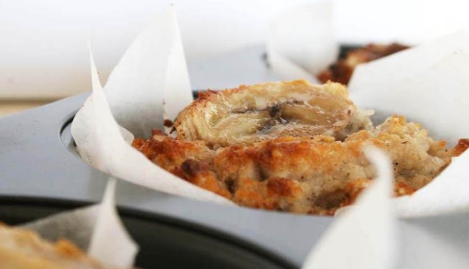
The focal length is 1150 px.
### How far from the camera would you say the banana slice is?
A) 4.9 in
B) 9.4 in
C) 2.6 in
B

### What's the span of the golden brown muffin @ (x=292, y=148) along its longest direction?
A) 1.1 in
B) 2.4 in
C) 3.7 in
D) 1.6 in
B

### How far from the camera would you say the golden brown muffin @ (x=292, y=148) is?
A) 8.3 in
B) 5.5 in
A

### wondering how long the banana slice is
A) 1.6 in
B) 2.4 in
A

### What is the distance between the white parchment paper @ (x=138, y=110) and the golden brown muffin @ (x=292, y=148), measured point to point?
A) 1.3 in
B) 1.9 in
B

